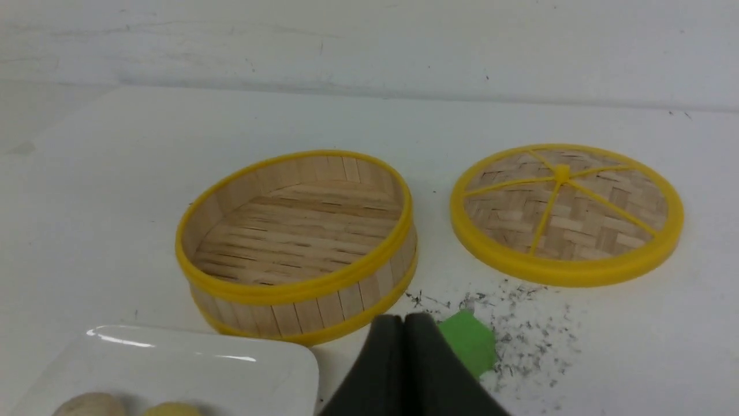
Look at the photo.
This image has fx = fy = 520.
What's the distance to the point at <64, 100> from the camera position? 1.016 metres
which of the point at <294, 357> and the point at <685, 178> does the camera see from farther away The point at <685, 178>
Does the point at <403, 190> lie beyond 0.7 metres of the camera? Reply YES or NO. NO
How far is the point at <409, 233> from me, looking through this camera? 0.470 metres
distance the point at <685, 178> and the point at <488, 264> 0.256 metres
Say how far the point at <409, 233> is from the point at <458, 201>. 0.101 metres
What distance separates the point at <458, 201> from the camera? 0.549 metres
